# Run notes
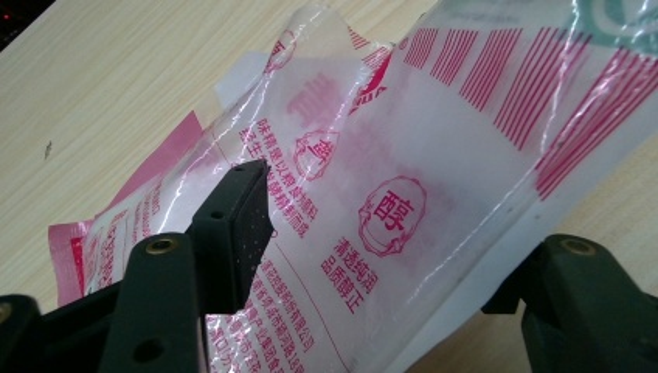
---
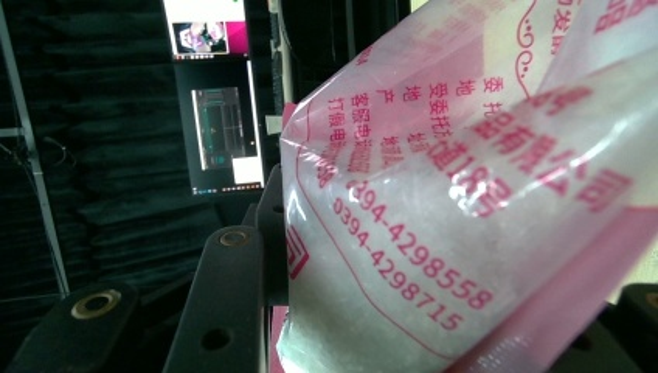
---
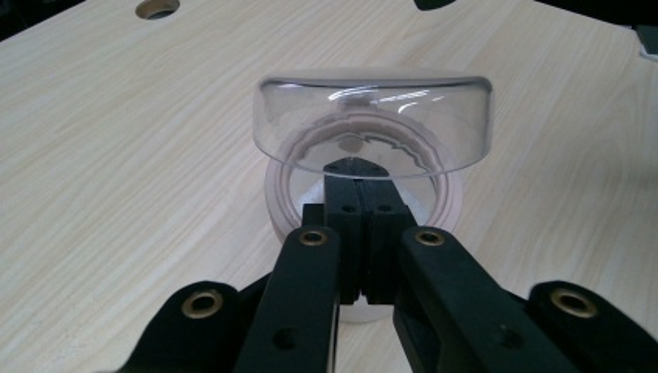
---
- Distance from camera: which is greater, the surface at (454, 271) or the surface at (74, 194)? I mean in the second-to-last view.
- the surface at (74, 194)
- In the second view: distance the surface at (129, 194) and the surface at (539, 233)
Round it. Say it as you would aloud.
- two hundred eighty-two centimetres
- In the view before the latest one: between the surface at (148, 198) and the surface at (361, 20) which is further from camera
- the surface at (148, 198)
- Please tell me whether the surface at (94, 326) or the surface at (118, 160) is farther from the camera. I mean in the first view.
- the surface at (118, 160)
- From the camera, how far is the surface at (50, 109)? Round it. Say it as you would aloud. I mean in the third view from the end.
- twenty-seven centimetres
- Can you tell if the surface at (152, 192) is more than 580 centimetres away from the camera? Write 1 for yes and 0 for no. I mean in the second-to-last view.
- 0
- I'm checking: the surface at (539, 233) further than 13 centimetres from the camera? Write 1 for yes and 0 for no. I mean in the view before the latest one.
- 0
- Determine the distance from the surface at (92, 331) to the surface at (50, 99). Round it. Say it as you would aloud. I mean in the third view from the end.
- twenty-nine centimetres
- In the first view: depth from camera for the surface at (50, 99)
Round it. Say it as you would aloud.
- twenty-seven centimetres
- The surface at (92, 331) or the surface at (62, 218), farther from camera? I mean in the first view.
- the surface at (62, 218)
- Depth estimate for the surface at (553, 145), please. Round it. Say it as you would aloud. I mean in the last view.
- twenty-six centimetres
